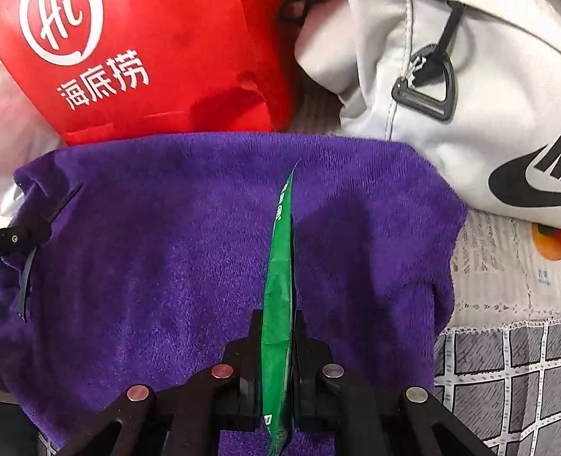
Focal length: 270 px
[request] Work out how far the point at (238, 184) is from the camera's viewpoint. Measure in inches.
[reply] I'd say 6.6 in.
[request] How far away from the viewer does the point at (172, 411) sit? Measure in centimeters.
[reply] About 6.1 cm.
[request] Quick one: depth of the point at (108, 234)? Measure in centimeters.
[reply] About 17.2 cm.
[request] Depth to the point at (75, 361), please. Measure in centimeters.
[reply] Estimated at 12.5 cm.
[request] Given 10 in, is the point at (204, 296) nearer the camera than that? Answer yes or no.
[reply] yes
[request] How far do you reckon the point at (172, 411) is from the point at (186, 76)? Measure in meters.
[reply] Close to 0.158 m.
